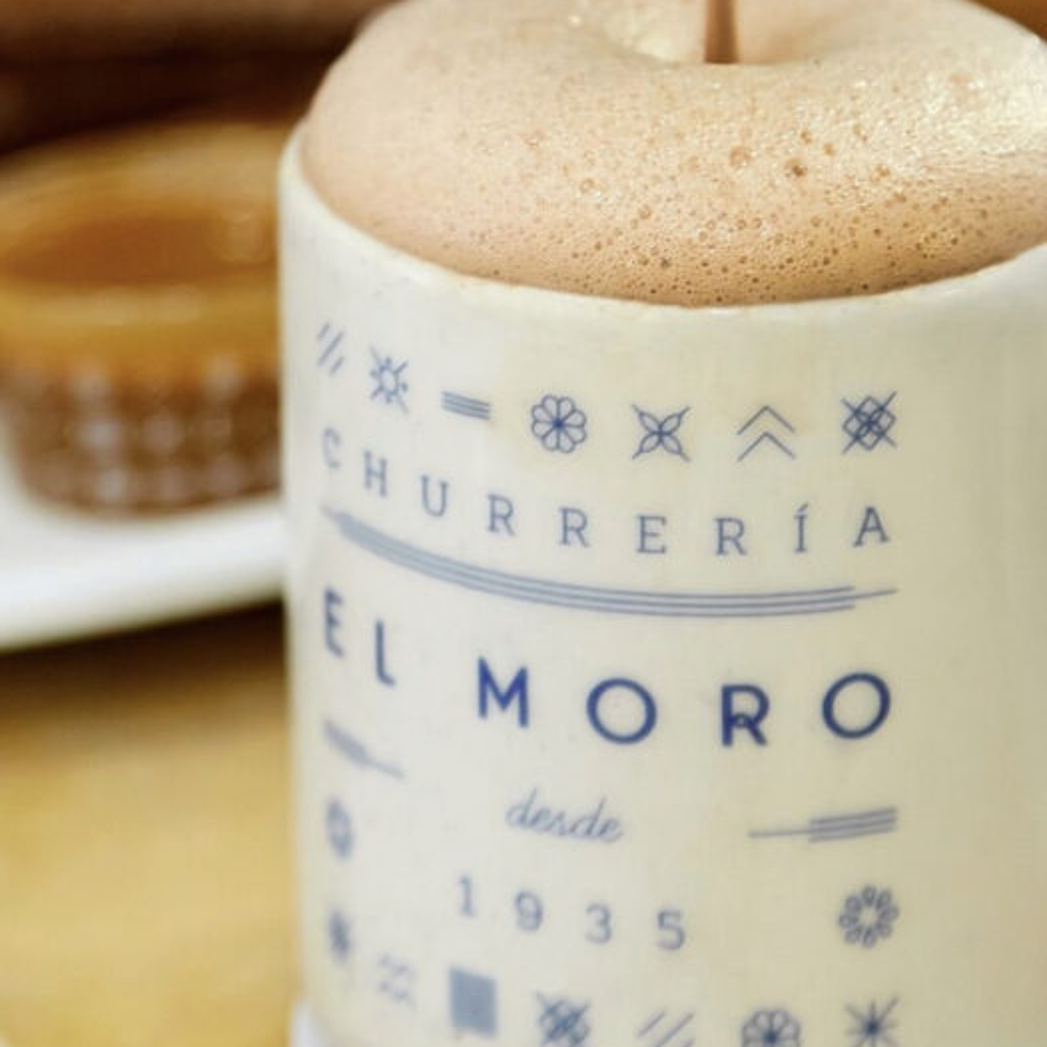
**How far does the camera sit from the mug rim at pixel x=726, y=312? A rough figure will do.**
about 36 cm

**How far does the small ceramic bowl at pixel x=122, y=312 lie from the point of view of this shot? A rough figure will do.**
about 54 cm

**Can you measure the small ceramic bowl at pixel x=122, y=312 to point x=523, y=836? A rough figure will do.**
about 17 cm

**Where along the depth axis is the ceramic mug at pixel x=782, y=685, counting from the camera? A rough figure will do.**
about 37 cm

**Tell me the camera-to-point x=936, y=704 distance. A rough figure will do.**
about 38 cm

